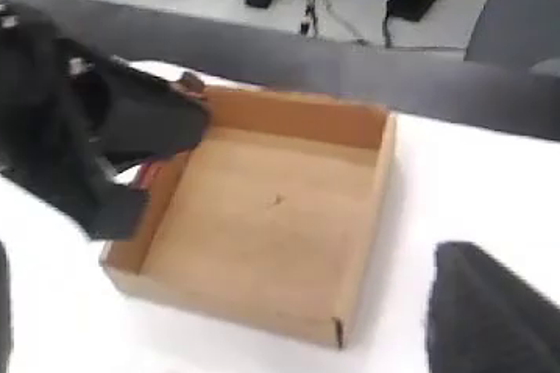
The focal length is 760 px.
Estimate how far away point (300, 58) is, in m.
0.62
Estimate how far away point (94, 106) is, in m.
0.32
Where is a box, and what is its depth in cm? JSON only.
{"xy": [226, 305], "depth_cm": 44.8}
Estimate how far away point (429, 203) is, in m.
0.50
